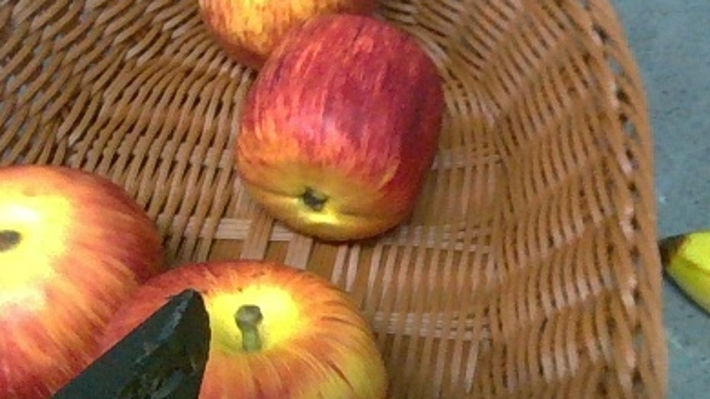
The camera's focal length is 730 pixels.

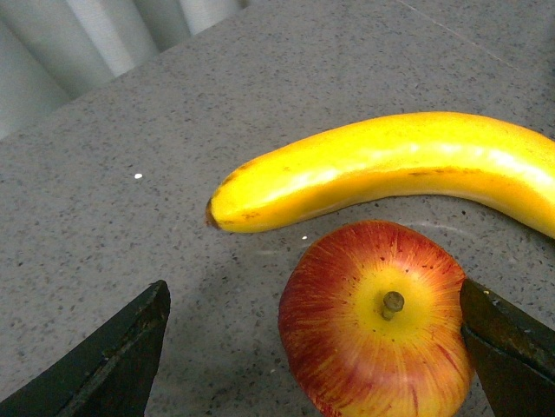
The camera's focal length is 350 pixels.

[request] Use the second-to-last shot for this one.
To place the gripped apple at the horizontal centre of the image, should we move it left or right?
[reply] Right.
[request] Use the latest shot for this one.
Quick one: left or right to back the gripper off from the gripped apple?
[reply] Left.
